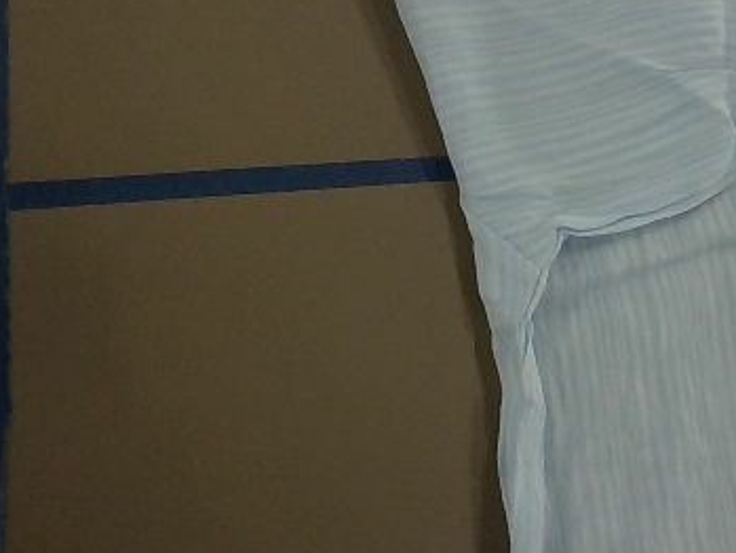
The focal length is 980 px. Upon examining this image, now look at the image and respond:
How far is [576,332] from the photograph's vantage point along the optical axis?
363mm

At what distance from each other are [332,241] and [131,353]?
3.11 inches

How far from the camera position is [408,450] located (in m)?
0.350

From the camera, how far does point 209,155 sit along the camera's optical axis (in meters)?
0.363

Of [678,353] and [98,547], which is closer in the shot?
[98,547]

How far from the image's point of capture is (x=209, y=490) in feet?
1.120

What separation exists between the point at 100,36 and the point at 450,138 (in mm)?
135

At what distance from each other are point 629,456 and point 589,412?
0.070ft

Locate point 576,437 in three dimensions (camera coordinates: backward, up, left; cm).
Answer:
(-35.5, -5.8, -7.5)

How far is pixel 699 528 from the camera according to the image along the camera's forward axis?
1.161 ft

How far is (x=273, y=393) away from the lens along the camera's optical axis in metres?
0.349

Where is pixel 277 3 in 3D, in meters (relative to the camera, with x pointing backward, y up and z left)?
(-0.377, 0.106, 0.035)

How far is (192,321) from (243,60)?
0.100 metres

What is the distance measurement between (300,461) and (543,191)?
0.132m

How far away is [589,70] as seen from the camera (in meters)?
0.382

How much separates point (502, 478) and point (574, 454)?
0.098 ft

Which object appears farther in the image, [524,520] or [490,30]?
[490,30]

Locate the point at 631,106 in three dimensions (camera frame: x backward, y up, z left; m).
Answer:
(-0.381, 0.067, -0.105)

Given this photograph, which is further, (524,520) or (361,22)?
(361,22)

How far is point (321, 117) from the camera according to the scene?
37.0 centimetres

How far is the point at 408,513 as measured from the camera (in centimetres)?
34.6
